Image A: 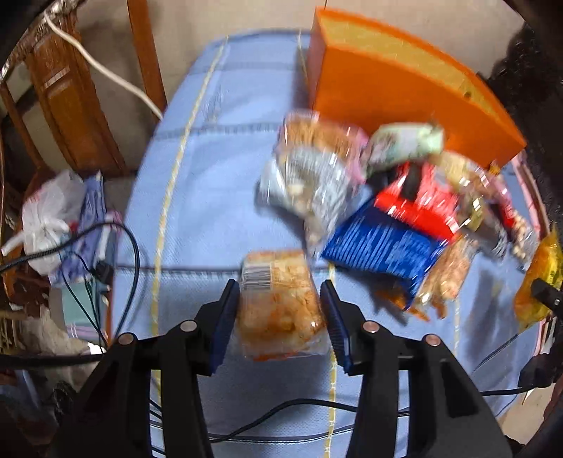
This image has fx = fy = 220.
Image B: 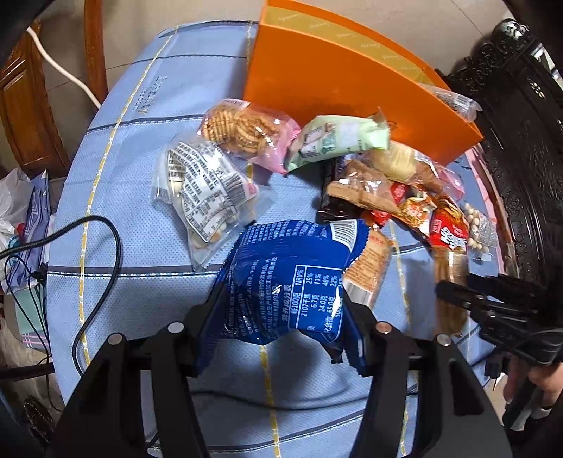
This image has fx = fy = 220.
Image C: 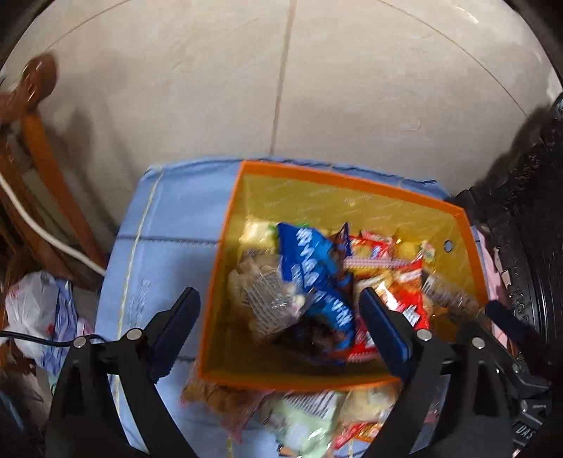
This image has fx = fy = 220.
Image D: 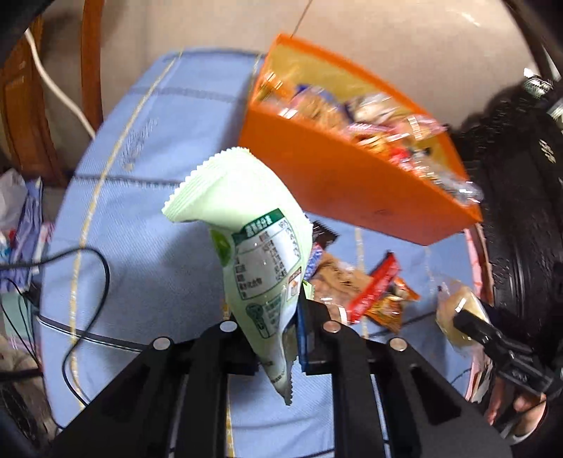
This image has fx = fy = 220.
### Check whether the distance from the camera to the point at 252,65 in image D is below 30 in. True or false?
true

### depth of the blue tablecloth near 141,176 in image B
Somewhere near 6.6 in.

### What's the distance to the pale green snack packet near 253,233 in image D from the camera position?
2.6 in or so.

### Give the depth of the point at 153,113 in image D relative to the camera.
8.7 in or so.

